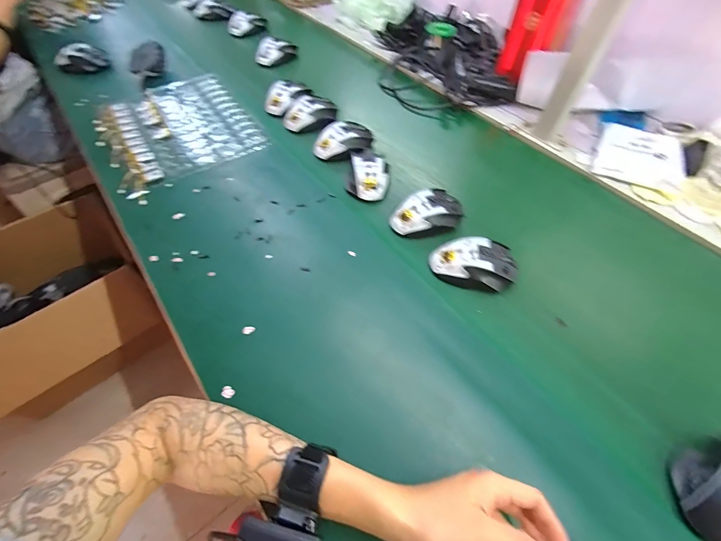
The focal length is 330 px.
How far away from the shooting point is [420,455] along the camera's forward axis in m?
0.348

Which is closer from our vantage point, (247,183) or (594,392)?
(594,392)

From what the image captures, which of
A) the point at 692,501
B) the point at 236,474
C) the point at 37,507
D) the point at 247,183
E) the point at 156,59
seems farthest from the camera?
the point at 156,59

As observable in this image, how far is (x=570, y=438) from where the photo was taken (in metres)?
0.352

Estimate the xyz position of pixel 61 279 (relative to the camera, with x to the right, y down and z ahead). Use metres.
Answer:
(-1.034, 0.032, 1.129)

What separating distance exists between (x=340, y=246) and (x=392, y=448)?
0.272 metres

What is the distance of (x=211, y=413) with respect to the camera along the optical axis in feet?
0.982

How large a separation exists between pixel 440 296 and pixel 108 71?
0.972m

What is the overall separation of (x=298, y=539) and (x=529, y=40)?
2.909 feet

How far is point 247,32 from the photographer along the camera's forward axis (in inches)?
36.00

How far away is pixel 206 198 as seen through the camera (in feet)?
1.768

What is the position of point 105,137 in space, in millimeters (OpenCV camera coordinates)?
(-473, -247, 604)

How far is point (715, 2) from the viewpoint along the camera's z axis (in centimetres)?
58.1

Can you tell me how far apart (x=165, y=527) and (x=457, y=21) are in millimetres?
1541

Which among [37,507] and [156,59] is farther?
[156,59]

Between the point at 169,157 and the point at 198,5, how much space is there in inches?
28.34

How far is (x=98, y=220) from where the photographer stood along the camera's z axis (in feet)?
3.581

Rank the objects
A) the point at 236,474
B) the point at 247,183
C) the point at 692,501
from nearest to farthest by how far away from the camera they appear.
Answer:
the point at 236,474, the point at 692,501, the point at 247,183

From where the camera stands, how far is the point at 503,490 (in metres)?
0.259

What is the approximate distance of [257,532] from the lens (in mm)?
260

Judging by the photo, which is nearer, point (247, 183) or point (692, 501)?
point (692, 501)

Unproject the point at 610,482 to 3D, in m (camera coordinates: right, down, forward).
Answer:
(0.253, 0.214, 0.330)

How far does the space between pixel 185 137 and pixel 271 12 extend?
2.528 feet
